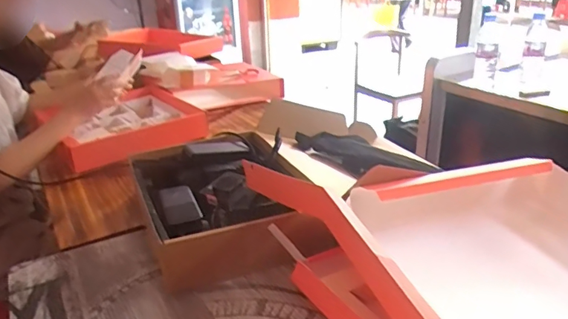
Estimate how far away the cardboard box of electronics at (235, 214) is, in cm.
83.0
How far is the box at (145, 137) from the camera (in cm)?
126.4
